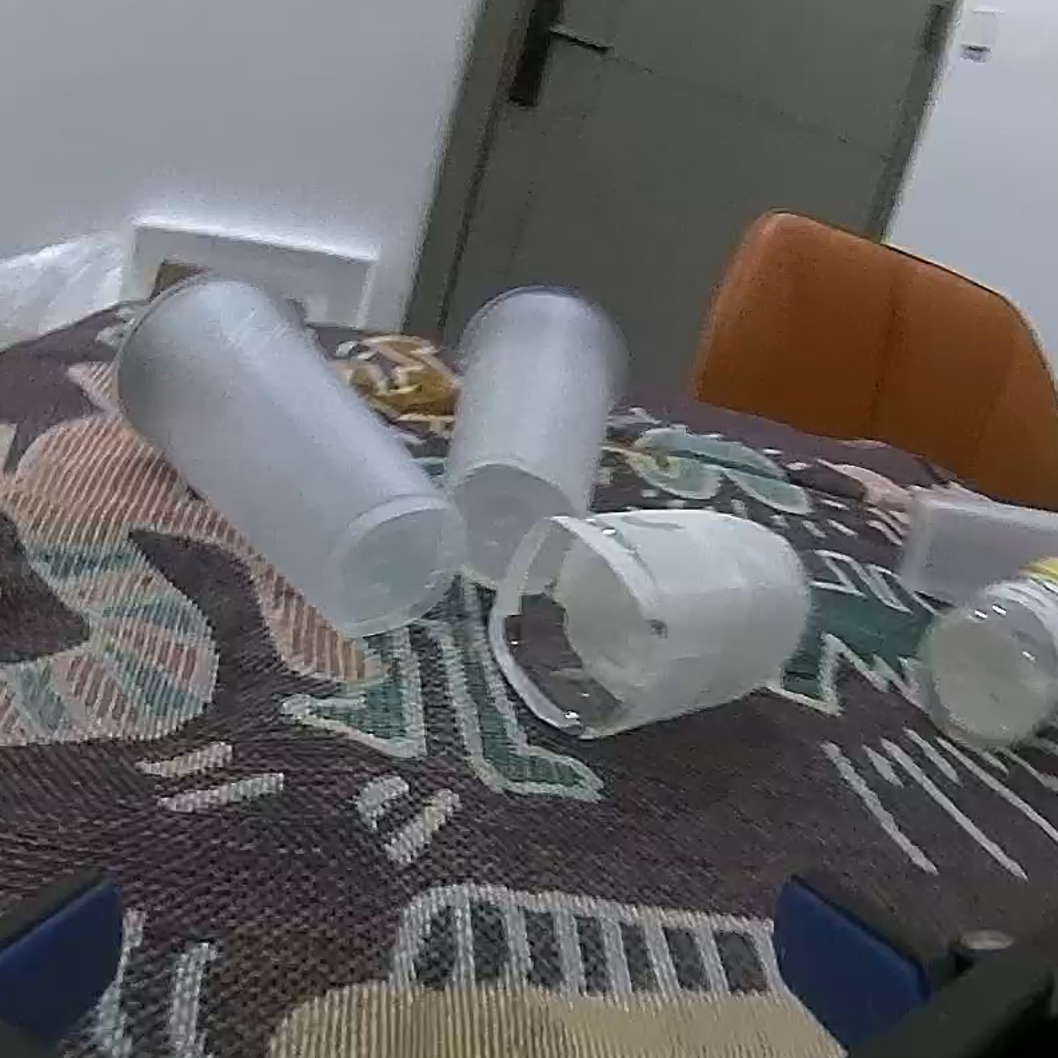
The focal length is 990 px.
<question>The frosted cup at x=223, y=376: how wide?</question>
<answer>6.4cm.</answer>
